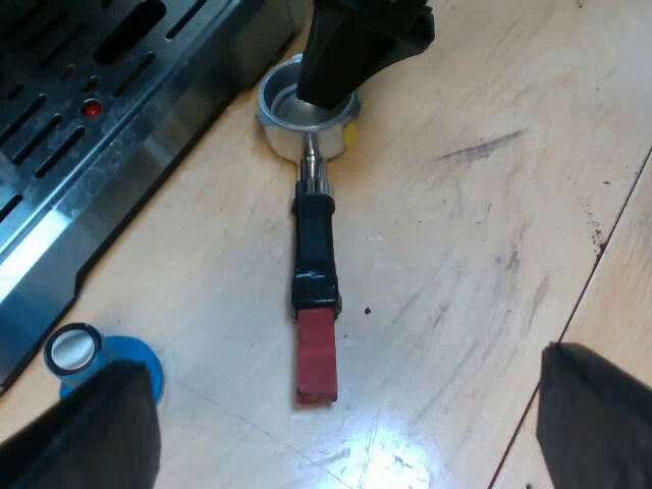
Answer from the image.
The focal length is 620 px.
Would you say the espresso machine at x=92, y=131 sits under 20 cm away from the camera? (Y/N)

N

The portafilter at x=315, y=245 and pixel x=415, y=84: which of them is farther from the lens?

It would be pixel x=415, y=84.

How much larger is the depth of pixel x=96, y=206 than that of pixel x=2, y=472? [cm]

Approximately 24 cm.

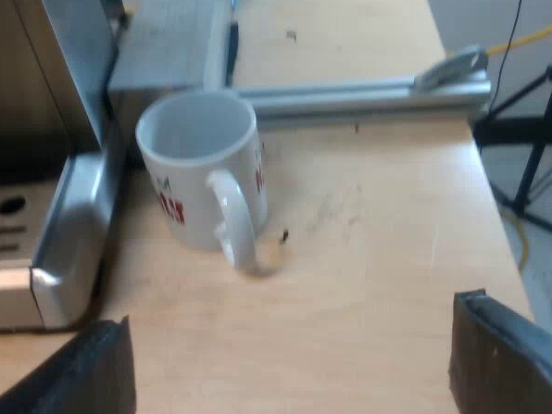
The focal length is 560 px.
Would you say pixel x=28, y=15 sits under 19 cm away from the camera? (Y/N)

N

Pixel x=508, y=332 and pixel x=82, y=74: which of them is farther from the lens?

It would be pixel x=82, y=74.

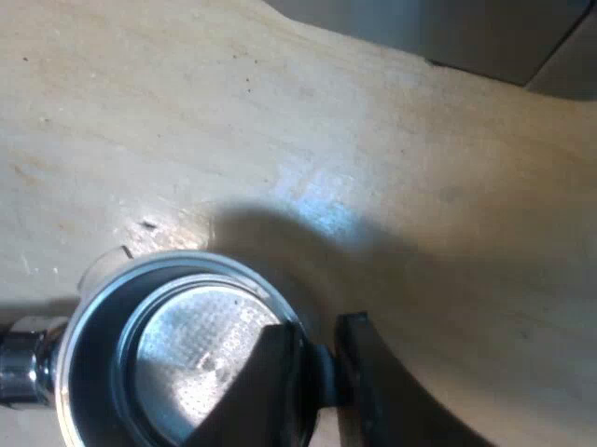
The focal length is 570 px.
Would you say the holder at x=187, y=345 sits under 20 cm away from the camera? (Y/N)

Y

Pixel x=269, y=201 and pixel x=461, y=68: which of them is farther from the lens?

It would be pixel x=269, y=201.

